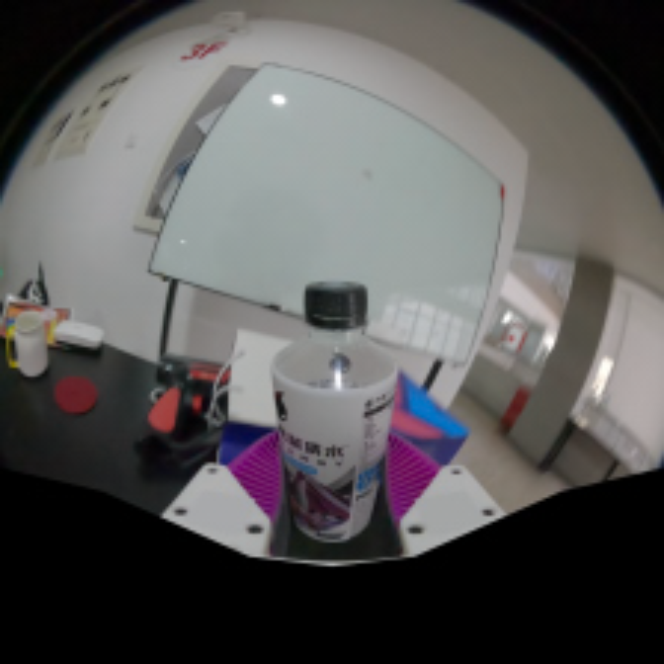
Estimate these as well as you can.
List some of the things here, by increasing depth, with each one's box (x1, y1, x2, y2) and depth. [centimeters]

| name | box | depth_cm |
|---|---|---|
| red black tool | [136, 353, 231, 468] | 27.7 |
| white case | [228, 329, 290, 427] | 30.2 |
| blue box | [219, 374, 468, 465] | 41.5 |
| whiteboard | [151, 65, 504, 365] | 67.8 |
| red fire extinguisher | [501, 385, 531, 433] | 307.9 |

